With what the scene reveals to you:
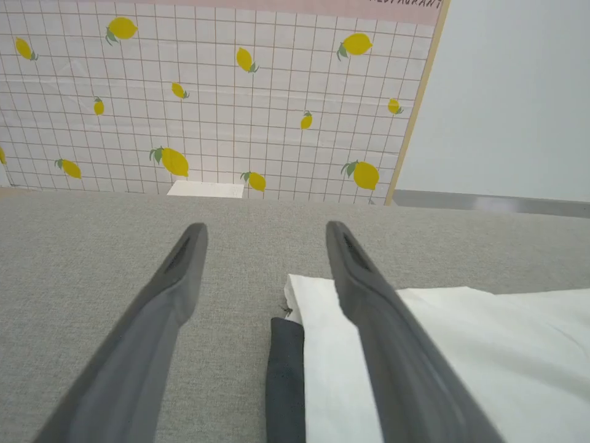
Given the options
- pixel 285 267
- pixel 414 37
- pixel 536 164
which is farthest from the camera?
pixel 536 164

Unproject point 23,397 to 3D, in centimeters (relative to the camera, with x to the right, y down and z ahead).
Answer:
(-17.6, 11.6, 17.3)

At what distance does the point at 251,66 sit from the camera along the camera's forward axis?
740 millimetres

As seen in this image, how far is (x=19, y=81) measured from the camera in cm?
69.3

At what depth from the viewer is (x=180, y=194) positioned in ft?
2.729

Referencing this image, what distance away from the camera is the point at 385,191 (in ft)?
3.134

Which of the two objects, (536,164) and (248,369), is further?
(536,164)

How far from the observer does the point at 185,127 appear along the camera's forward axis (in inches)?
31.77

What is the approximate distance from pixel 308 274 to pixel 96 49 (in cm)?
79.4

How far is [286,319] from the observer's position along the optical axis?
0.246m

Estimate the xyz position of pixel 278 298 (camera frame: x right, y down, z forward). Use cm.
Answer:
(-1.5, 6.8, 27.0)

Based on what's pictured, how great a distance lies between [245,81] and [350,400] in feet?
2.455

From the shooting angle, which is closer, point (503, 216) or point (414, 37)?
point (503, 216)

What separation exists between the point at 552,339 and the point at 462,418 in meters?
0.283

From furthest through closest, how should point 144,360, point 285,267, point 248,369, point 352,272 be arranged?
point 285,267, point 248,369, point 352,272, point 144,360

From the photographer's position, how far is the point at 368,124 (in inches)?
33.21

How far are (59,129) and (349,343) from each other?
0.961 m

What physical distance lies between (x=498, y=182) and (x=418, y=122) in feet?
1.322

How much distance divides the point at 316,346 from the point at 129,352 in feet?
0.612

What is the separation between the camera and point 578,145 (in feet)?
3.650

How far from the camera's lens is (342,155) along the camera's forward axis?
888 millimetres

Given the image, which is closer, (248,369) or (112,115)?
(248,369)

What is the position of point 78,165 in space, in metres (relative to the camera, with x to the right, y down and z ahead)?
(-0.656, -0.170, 0.837)
